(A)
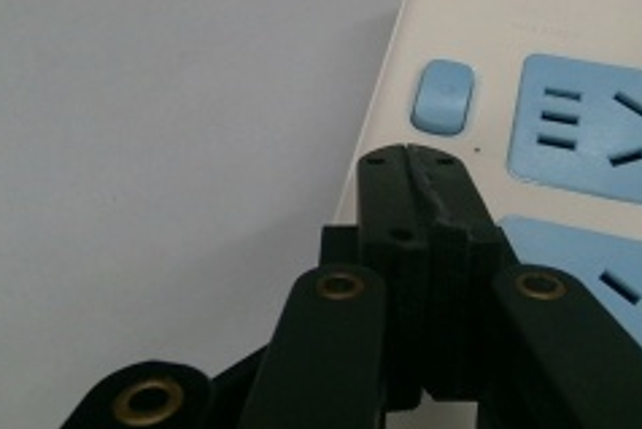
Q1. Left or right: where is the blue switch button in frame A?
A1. Right.

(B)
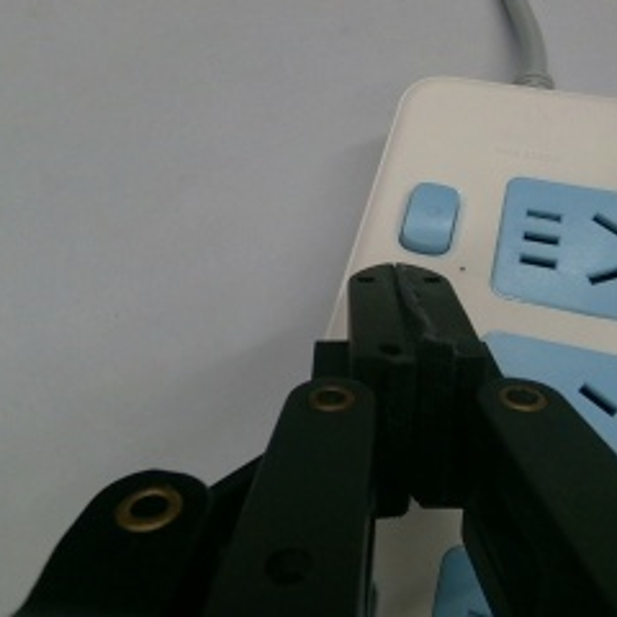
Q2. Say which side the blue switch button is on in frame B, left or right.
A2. Right.

